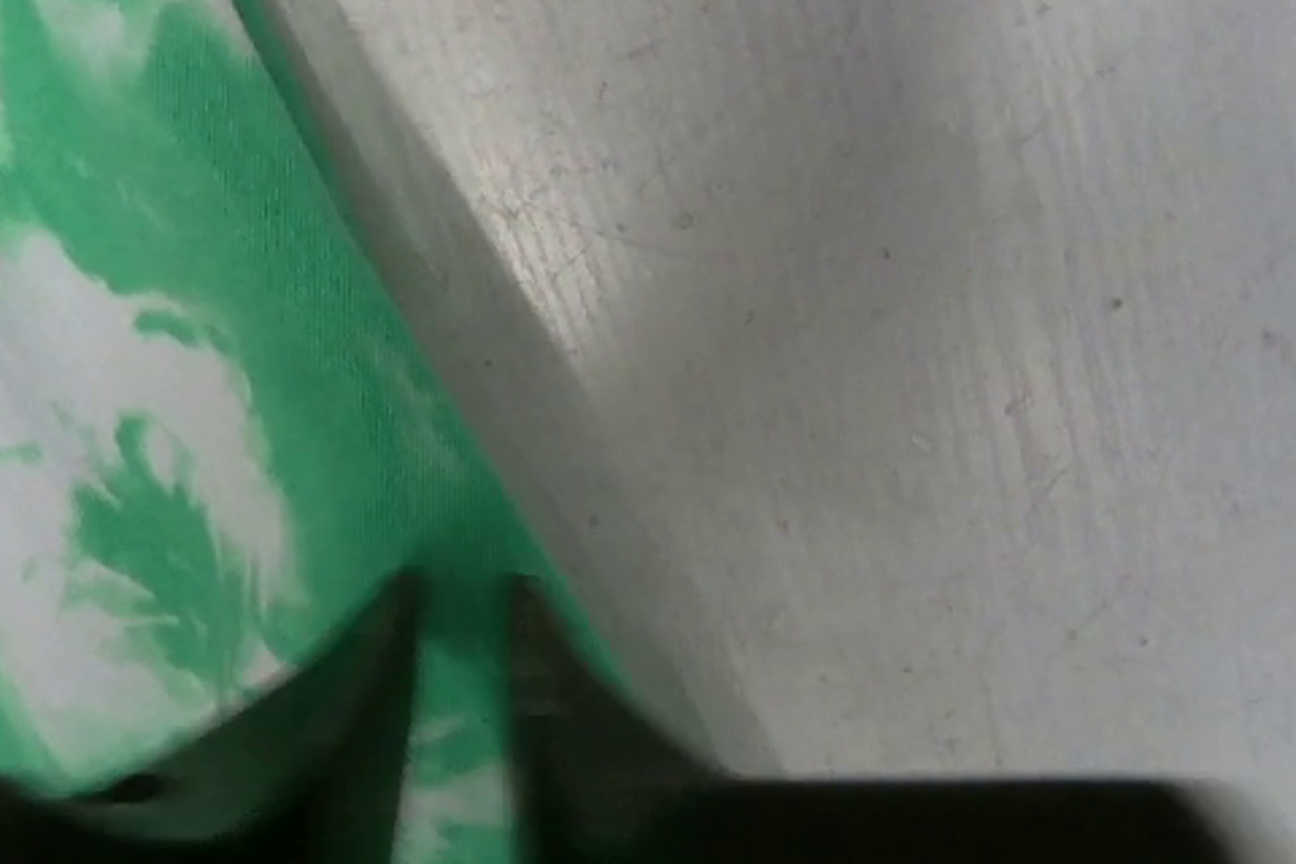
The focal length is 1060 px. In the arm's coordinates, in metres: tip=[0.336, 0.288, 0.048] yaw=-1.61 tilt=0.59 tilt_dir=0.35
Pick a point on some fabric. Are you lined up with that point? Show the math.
Fabric: pixel (44, 406)
Spot straight below the gripper: (490, 552)
Offset right in the image ~ -0.075 m
Offset up in the image ~ 0.019 m
Image right, in the arm's axes = (cos(yaw), sin(yaw)) = (cos(-1.61), sin(-1.61)) = (-0.039, -0.999)
Image up, in the arm's axes = (-sin(yaw), cos(yaw)) = (0.999, -0.039)
Move = offset right * image right + offset up * image up = -0.075 * (-0.039, -0.999) + 0.019 * (0.999, -0.039) = (0.022, 0.074) m
New position = tip + move = (0.336, 0.288) + (0.022, 0.074) = (0.358, 0.362) m
Distance to move = sqrt(0.022**2 + 0.074**2) = 0.077 m
Lined up (within 0.02 m)? 0.077 >= 0.02, so no
